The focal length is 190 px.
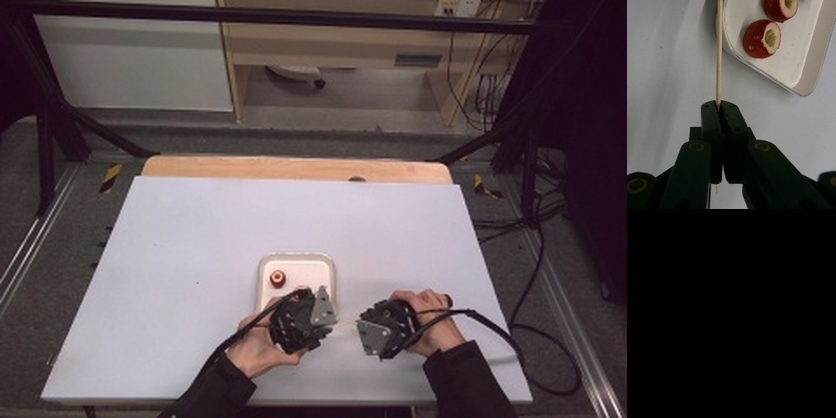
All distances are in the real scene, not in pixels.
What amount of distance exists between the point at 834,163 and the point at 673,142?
31.7cm

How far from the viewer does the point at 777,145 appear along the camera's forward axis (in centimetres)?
23.0

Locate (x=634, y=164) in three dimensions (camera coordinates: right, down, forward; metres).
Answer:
(-0.065, 0.041, 0.118)

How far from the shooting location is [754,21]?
0.16m

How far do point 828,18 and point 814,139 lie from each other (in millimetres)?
159

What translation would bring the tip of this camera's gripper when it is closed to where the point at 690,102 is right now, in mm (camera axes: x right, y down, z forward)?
(-22, -8, 29)

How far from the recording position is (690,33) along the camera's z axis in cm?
13.5

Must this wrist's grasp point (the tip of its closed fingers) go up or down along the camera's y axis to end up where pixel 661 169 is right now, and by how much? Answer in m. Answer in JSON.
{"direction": "down", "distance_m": 0.041}

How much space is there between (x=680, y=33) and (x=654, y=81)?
0.04 metres

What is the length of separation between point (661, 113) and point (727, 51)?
2.76 inches

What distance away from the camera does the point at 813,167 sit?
302 millimetres

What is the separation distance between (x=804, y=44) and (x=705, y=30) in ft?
0.44

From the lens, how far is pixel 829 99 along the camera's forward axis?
0.30 metres

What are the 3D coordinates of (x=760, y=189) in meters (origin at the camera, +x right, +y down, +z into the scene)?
(0.009, 0.028, 0.065)

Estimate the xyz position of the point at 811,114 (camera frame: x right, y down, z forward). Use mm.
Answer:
(105, 13, 273)

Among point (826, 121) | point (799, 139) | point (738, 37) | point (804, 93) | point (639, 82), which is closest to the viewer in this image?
point (639, 82)

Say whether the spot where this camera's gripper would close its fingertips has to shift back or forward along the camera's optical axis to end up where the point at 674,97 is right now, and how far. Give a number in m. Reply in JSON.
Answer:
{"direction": "forward", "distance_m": 0.020}

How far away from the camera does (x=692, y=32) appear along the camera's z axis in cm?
13.5

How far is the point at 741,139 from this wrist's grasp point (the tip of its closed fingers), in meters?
0.04

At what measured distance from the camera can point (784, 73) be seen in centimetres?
21.4

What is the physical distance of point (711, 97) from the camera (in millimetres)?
156

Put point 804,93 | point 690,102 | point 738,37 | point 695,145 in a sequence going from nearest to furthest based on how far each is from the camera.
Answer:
1. point 695,145
2. point 690,102
3. point 738,37
4. point 804,93

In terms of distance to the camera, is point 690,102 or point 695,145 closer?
point 695,145

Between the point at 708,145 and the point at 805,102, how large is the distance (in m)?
0.21

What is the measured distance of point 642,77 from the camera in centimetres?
11.4

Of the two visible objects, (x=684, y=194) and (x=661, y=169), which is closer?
(x=684, y=194)

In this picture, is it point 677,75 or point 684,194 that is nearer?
point 684,194
